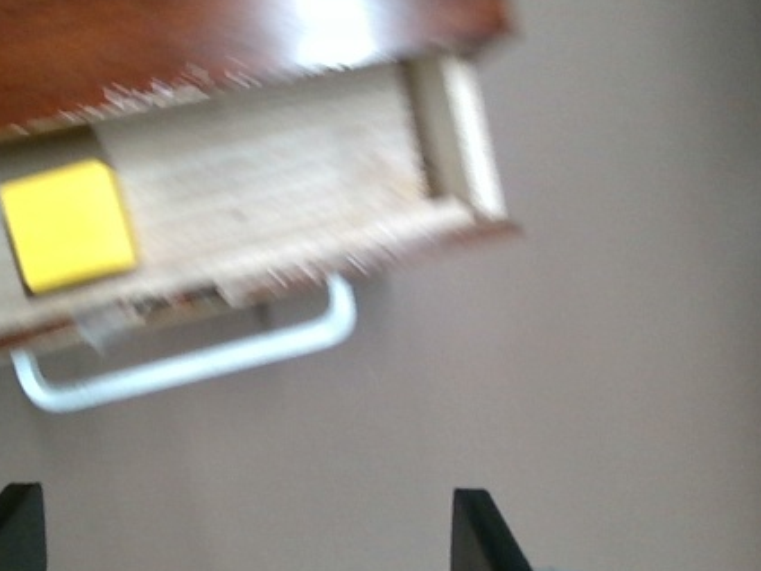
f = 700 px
How wide is the yellow block, for grasping purposes?
Answer: About 2.0 inches
